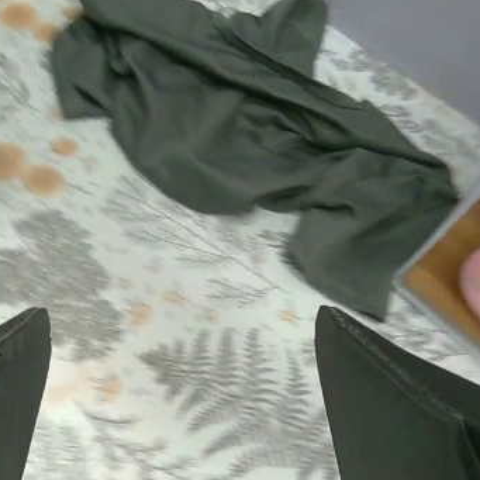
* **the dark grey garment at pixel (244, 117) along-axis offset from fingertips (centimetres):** 32.2
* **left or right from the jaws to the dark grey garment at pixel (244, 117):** right
